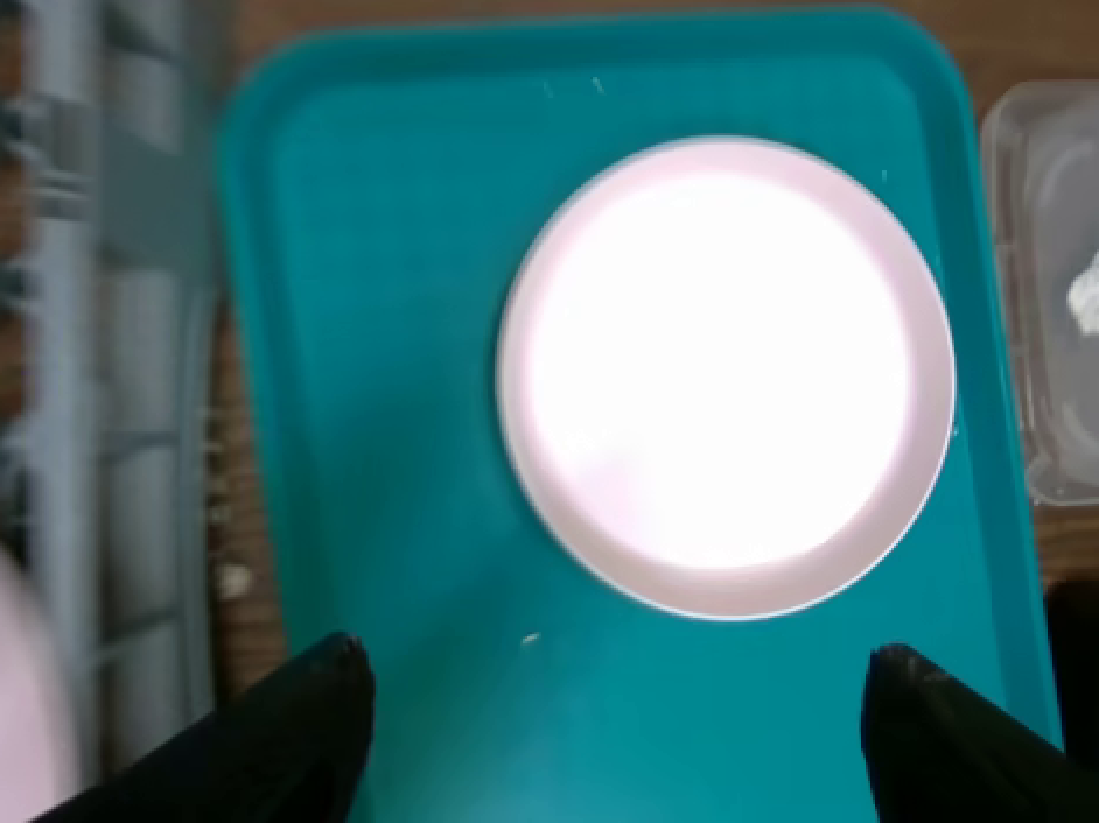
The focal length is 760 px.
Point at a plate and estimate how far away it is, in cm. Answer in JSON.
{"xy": [724, 374], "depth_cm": 30.6}
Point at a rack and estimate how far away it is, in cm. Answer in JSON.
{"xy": [138, 451], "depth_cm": 22.1}
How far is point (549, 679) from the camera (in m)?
0.295
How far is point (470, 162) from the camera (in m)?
0.292
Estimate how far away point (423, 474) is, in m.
0.287
